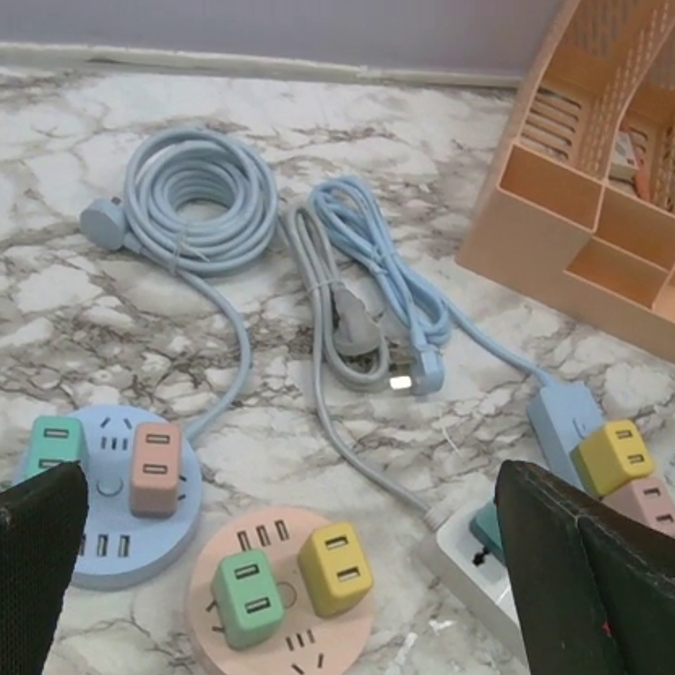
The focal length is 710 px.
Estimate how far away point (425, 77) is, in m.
0.74
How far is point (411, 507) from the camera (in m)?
0.48
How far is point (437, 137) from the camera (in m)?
0.69
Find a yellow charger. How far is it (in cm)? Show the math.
Position in the image: (614, 460)
Endpoints: (578, 471), (643, 442)
Size in the image = sqrt((643 - 578)^2 + (471 - 442)^2) = 71 px
Physical size ≈ 4.6 cm
Depth = focal length * physical size / size in the image = 710 * 4.6 / 71 = 46.0 cm
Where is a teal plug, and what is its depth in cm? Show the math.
Position in the image: (245, 591)
Endpoints: (234, 553), (259, 641)
Size in the image = sqrt((259 - 234)^2 + (641 - 553)^2) = 91 px
Physical size ≈ 4.5 cm
Depth = focal length * physical size / size in the image = 710 * 4.5 / 91 = 35.1 cm
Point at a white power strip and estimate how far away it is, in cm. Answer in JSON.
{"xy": [479, 581], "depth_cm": 43.3}
